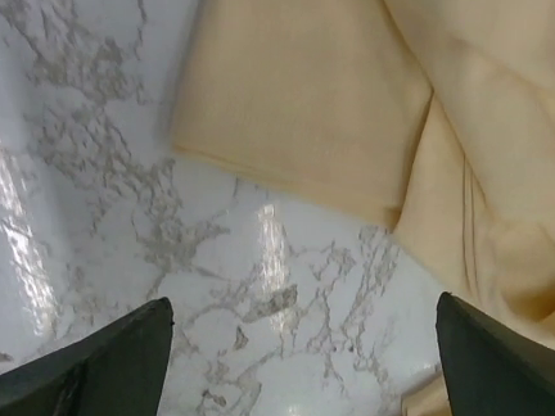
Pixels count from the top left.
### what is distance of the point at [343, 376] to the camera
About 24.0 cm from the camera.

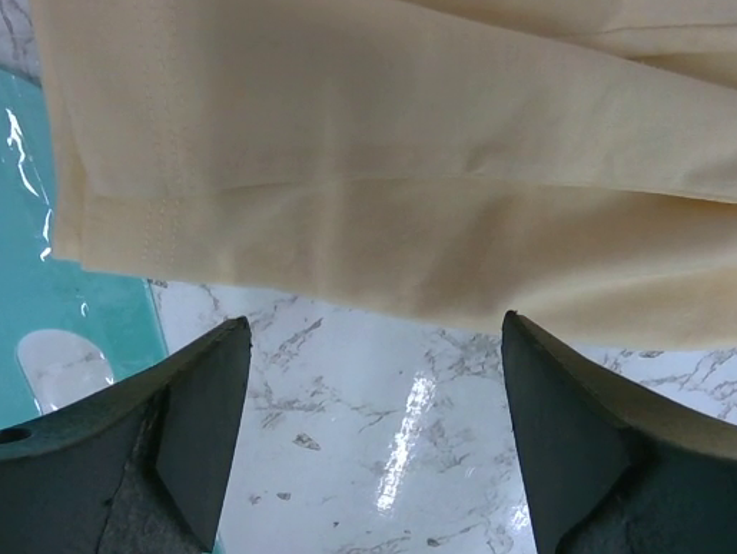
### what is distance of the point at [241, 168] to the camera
About 13.5 cm from the camera.

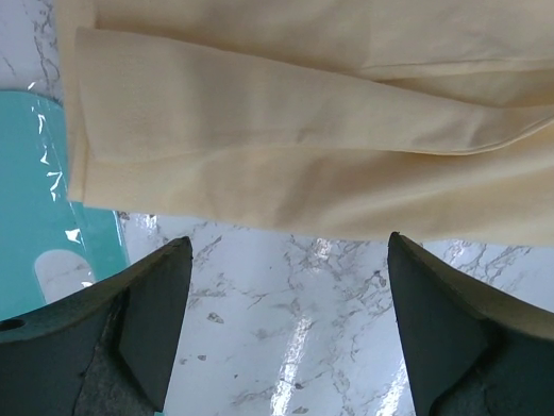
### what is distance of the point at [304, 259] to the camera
About 23.8 cm from the camera.

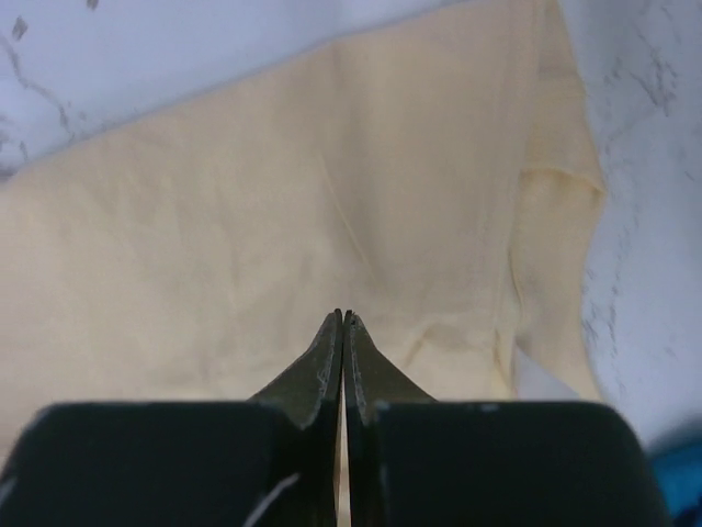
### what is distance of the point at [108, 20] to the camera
About 14.5 cm from the camera.

